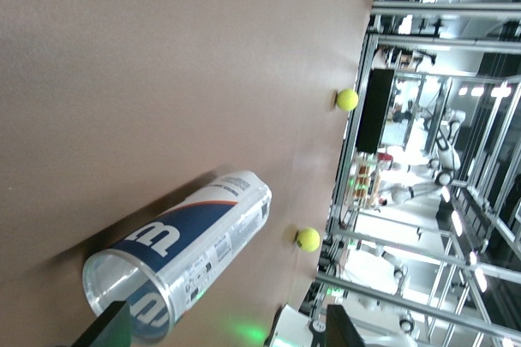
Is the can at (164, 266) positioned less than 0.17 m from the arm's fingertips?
yes

